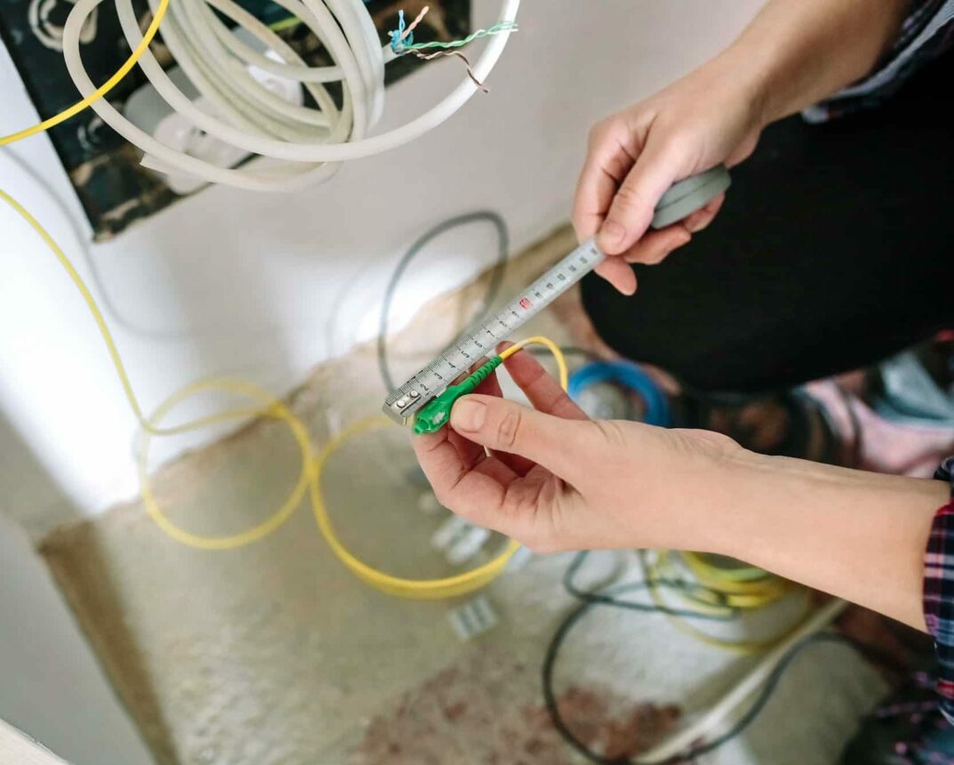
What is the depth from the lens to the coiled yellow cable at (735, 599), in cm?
105.6
